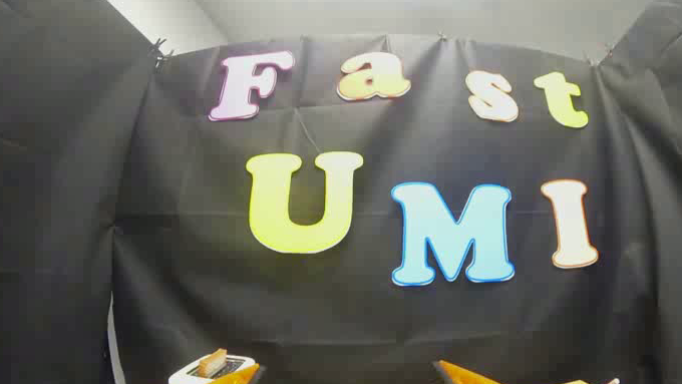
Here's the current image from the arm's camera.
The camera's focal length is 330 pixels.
Give the depth of the spot at pixel x=247, y=259 relative to the camera. Use a full sentence.
From where the picture was taken, the spot at pixel x=247, y=259 is about 782 mm away.
In this image, which is closer: the white toaster at x=209, y=370 or the spot at pixel x=244, y=111? Use a full sentence.
When the white toaster at x=209, y=370 and the spot at pixel x=244, y=111 are compared by distance to the camera, the closer is the white toaster at x=209, y=370.
From where this photo was taken, how far away is the spot at pixel x=584, y=182? Use a full sentence.
In this image, the depth of the spot at pixel x=584, y=182 is roughly 833 mm.
Checking: how far is the spot at pixel x=564, y=224 from my camera right now? Use a full sentence.
The scene depth at the spot at pixel x=564, y=224 is 788 mm.
What's the distance from my viewpoint to the spot at pixel x=381, y=297? Use a full sentence.
The distance between the camera and the spot at pixel x=381, y=297 comes out to 742 mm.
